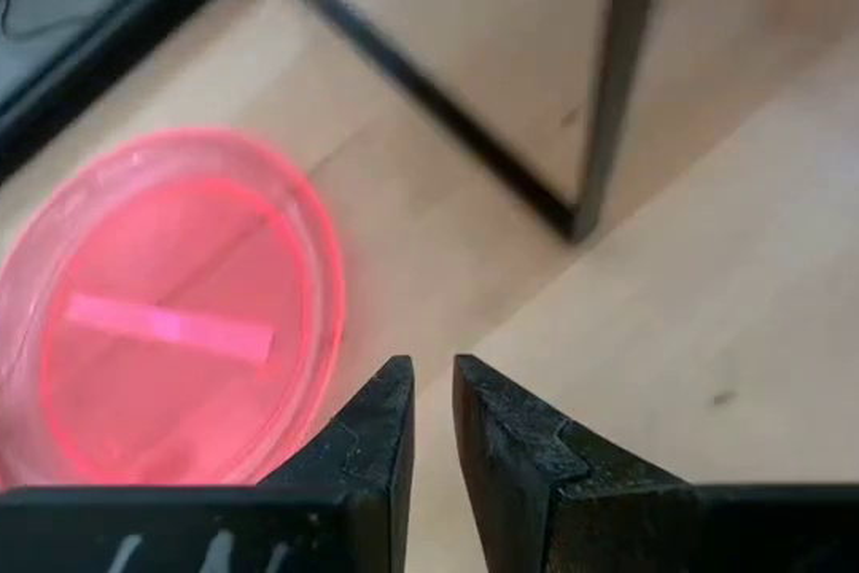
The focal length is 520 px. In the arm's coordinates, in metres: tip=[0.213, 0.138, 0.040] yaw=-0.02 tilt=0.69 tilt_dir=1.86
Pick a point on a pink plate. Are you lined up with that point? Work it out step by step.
Pink plate: pixel (159, 311)
Spot straight below the gripper: (466, 405)
Error right in the image ≈ -0.124 m
Error up in the image ≈ 0.041 m
Image right, in the arm's axes = (cos(yaw), sin(yaw)) = (cos(-0.02), sin(-0.02)) = (1.000, -0.020)
Image up, in the arm's axes = (-sin(yaw), cos(yaw)) = (0.020, 1.000)
Move = error right · image right + error up · image up = -0.124 · (1.000, -0.020) + 0.041 · (0.020, 1.000) = (-0.123, 0.043) m
Goal = tip + move = (0.213, 0.138) + (-0.123, 0.043) = (0.090, 0.181) m
Length of the move = √((-0.123)² + 0.043²) = 0.130 m
Lined up (within 0.02 m)? 0.130 ≥ 0.02, so no
